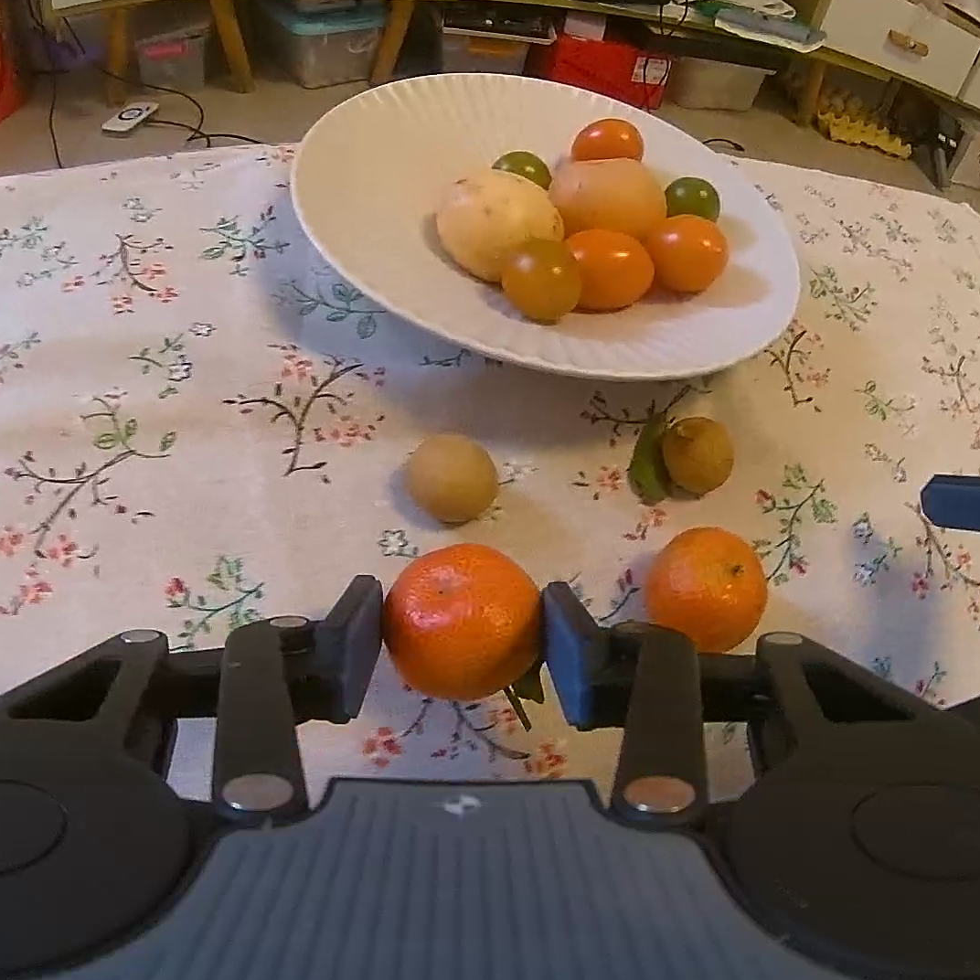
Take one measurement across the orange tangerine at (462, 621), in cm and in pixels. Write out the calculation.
Physical size ≈ 3.5 cm
Edge pixels: (462, 544), (462, 701)
Size in the image = 701 − 544 = 157 px
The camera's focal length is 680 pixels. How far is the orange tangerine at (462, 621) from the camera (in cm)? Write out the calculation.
Distance from the camera = focal length × physical size / size in the image = 680 × 3.5 / 157 = 15.2 cm
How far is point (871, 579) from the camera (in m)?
0.21
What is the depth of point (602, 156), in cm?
29.0
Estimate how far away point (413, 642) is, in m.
0.14
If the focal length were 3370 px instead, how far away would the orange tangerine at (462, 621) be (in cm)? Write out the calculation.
Distance from the camera = focal length × physical size / size in the image = 3370 × 3.5 / 157 = 75.1 cm
